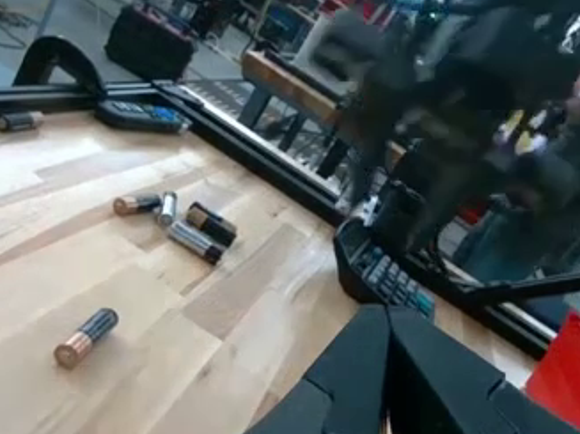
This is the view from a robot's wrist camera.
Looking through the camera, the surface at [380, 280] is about 24.0 in away.
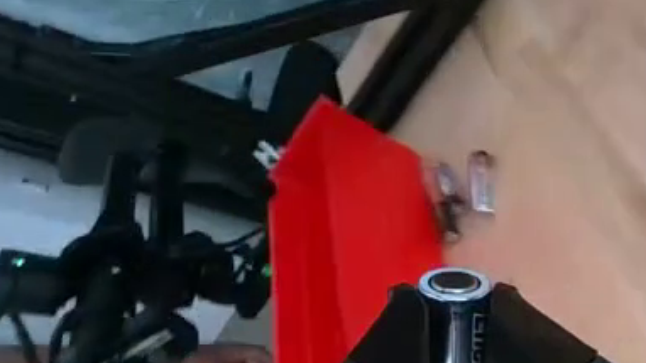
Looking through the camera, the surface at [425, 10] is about 20.2 in away.
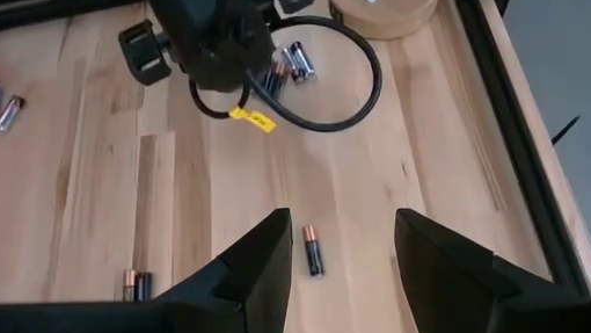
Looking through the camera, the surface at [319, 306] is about 14.1 in away.
